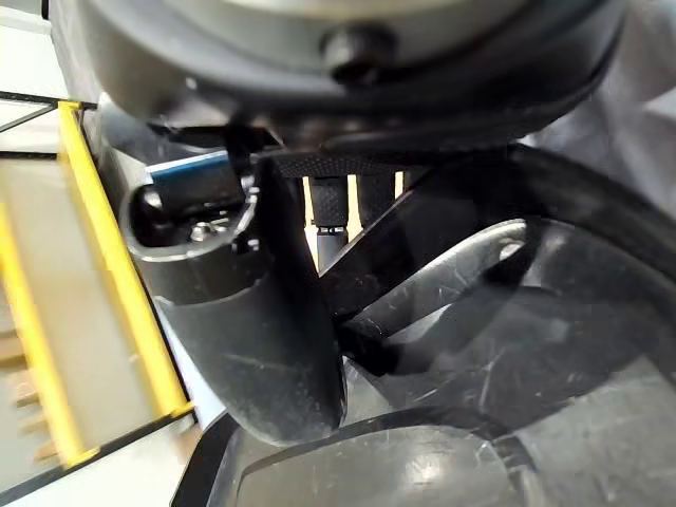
Operator: Which has the larger distance to the camera, the surface at (320,337) or the surface at (588,235)? Answer in JSON.
Robot: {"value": "surface at (588,235)"}
Operator: Report the depth value at the surface at (577,145). Measure in meters. Answer in JSON.
Robot: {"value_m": 0.090}
Operator: is the camera less than 0.2 m away from the surface at (571,168)
Answer in JSON.
Robot: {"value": true}
